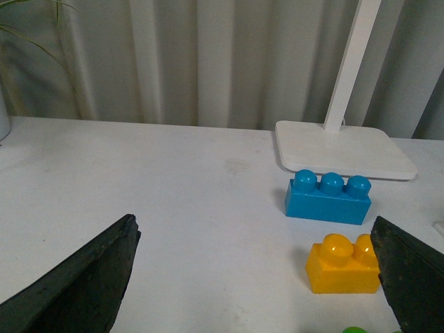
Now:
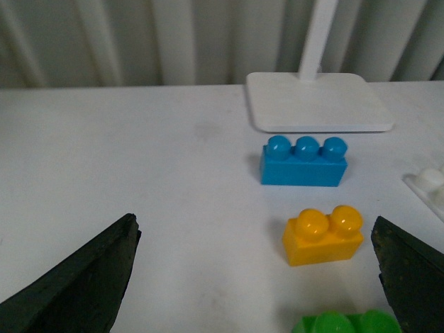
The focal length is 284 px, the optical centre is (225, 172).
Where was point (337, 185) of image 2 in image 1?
[360, 223]
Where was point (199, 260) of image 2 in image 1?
[224, 277]
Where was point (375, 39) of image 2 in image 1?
[397, 100]
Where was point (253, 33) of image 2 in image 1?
[284, 87]
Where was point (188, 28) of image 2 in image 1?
[226, 79]
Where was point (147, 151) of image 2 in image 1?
[180, 178]
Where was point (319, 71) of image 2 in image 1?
[343, 124]
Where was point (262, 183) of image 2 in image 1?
[286, 215]
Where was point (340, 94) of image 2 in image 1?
[364, 144]
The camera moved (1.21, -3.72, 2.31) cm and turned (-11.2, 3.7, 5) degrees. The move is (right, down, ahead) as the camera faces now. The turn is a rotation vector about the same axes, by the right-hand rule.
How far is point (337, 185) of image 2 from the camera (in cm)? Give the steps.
Same point in image 1: (360, 223)
Lens distortion: small
With the camera's turn undone = (360, 223) rotated by (11.2, -3.7, -5) degrees = (338, 156)
Shift in y = 156 - 185 = -29 px
Pixels from centre = 156 - 172 = -16 px
Depth = (focal length * move down - pixels from centre * move ahead) / shift = (284 * (-3.72) - (-16) * 2.31) / (-29) = (-1056.48 - (-36.96)) / (-29) = -1019.52 / (-29) = 35.2 cm
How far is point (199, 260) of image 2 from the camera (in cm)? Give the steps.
Same point in image 1: (224, 277)
Lens distortion: small
With the camera's turn undone = (224, 277) rotated by (11.2, -3.7, -5) degrees = (212, 218)
Shift in y = 218 - 260 = -42 px
Pixels from centre = 218 - 172 = 46 px
Depth = (focal length * move down - pixels from centre * move ahead) / shift = (284 * (-3.72) - 46 * 2.31) / (-42) = (-1056.48 - 106.26) / (-42) = -1162.74 / (-42) = 27.7 cm
